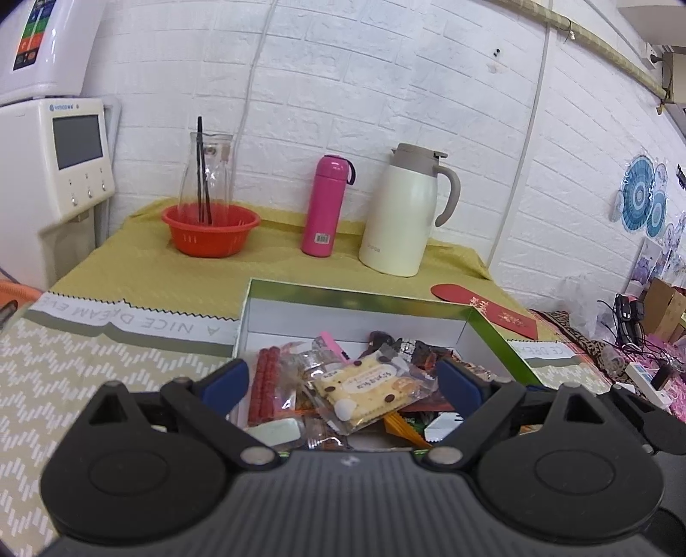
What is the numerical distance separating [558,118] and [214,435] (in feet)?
3.257

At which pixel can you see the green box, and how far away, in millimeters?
(497, 338), 345 millimeters

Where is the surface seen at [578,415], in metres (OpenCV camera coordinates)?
(0.069, 0.040, 0.074)

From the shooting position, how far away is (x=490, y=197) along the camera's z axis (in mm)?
745

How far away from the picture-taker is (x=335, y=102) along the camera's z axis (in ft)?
1.911

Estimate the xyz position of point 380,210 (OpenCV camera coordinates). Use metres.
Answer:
(0.052, -0.147, 0.621)

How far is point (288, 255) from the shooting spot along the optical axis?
2.012 feet

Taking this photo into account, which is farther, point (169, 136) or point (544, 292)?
point (544, 292)

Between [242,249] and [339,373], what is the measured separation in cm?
40.5

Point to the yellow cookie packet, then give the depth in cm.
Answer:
(368, 392), 23.2 cm

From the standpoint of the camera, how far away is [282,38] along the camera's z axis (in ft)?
1.626

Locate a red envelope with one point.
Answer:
(484, 309)

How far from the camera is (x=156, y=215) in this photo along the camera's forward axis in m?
0.581

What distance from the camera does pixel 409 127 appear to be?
634 mm

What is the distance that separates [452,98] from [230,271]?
23.62 inches

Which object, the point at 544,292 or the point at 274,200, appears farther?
the point at 544,292

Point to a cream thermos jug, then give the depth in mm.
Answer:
(407,216), 600 mm

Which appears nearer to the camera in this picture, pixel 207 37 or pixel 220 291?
pixel 220 291

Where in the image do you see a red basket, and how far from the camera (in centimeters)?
(210,229), 46.3 centimeters

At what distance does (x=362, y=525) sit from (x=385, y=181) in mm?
618

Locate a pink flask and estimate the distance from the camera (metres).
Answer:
[325, 205], 0.602 metres

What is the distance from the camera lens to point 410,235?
615 millimetres

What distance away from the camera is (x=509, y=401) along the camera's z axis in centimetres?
8.1
